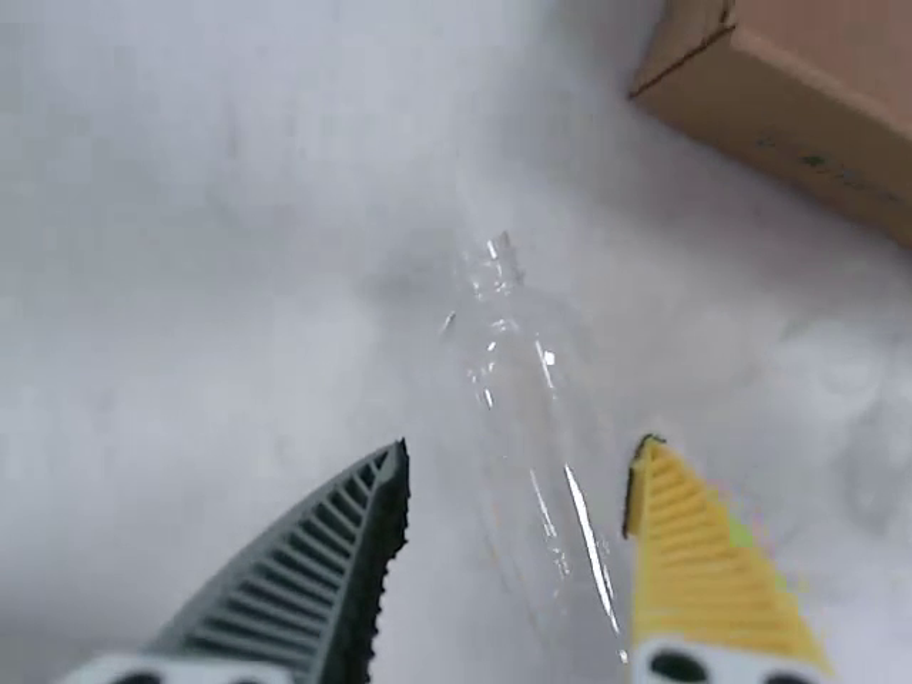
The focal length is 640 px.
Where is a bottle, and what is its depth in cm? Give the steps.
Location: (510, 338)
Edge pixels: (472, 483), (600, 446)
Size in the image = √((600 − 472)² + (483 − 446)²) = 133 px
True size ≈ 4.0 cm
Depth = focal length × true size ÷ size in the image = 640 × 4.0 ÷ 133 = 19.2 cm
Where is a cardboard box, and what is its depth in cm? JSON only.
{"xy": [795, 86], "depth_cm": 13.8}
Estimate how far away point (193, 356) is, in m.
0.178
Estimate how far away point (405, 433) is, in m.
0.186
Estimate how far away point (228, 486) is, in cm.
18.3
